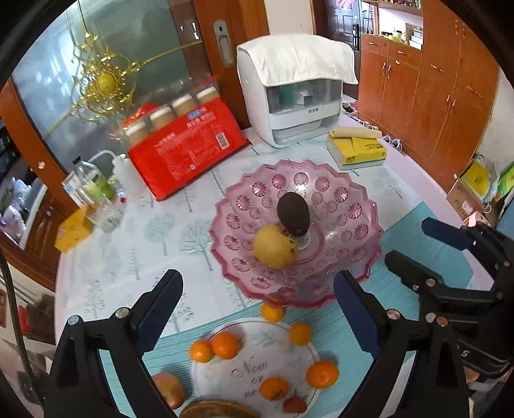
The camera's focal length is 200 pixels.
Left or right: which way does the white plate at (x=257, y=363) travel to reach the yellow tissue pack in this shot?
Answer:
Right.
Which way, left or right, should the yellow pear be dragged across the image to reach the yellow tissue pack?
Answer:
Right.
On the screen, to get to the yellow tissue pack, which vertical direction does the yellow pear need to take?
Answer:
Up.
